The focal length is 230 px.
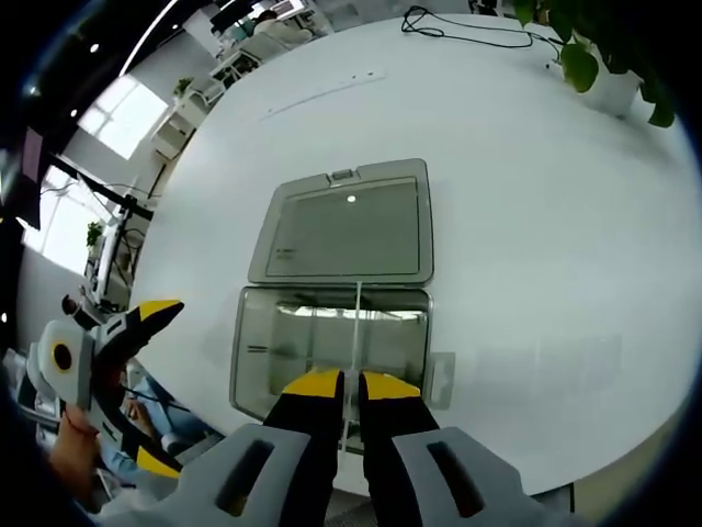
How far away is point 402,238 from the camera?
0.572ft

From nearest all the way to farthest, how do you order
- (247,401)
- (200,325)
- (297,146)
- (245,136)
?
1. (247,401)
2. (200,325)
3. (297,146)
4. (245,136)

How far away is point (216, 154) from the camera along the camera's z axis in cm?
43.3

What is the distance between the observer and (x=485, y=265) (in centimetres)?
16.7

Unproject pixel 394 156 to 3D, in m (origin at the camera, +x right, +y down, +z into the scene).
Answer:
(0.047, -0.124, 0.233)

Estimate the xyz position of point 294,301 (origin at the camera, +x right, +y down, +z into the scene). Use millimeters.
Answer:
(-55, 31, 216)

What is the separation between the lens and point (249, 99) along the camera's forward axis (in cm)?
50.4

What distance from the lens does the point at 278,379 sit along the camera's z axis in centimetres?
20.2

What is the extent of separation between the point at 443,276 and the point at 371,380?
0.111 meters

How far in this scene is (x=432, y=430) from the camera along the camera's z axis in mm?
60

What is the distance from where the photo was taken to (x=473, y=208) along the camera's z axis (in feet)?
0.603

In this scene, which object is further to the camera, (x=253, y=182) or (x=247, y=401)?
(x=253, y=182)

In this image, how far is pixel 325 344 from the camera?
197 mm

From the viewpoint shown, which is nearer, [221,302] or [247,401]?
[247,401]

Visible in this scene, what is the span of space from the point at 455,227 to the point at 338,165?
156 millimetres

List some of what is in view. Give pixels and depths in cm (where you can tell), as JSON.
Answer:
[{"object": "open box", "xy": [247, 362], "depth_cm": 18.6}, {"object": "clear divider", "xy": [358, 318]}]

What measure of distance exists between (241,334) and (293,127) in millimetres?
330

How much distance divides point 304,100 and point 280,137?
111mm
